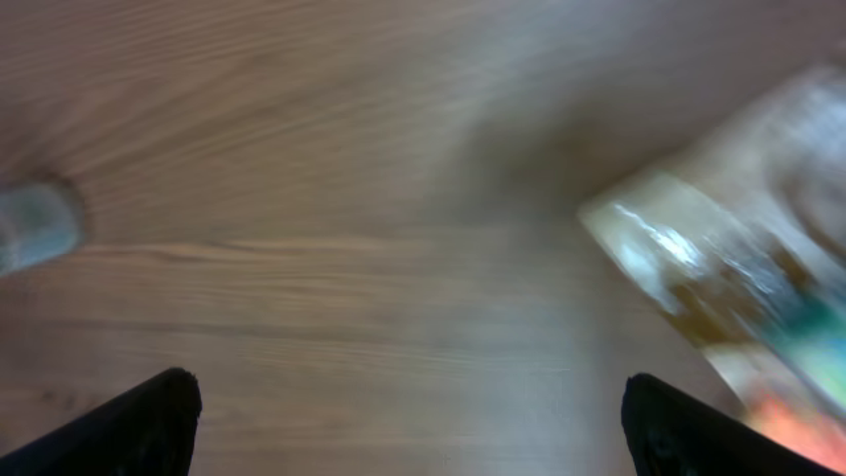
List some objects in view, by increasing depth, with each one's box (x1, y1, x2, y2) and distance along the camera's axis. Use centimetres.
clear plastic bag: [580, 66, 846, 416]; 21.5 cm
grey cylindrical object: [0, 184, 83, 275]; 31.6 cm

